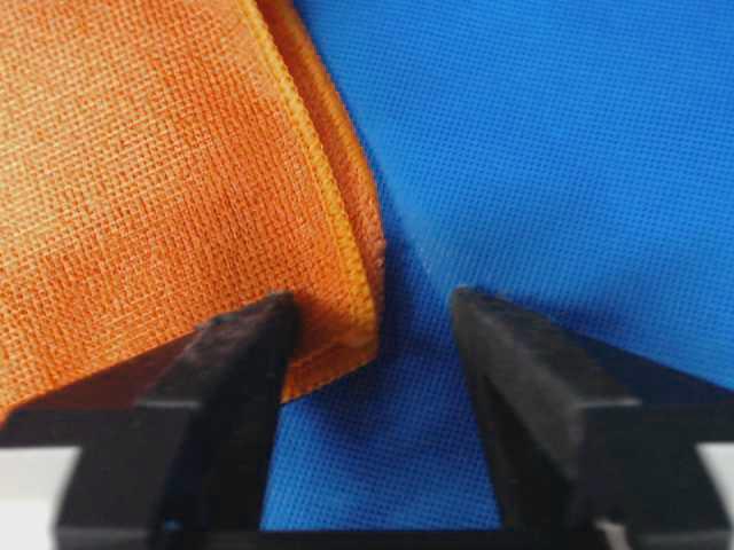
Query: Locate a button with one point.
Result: I don't see a button.
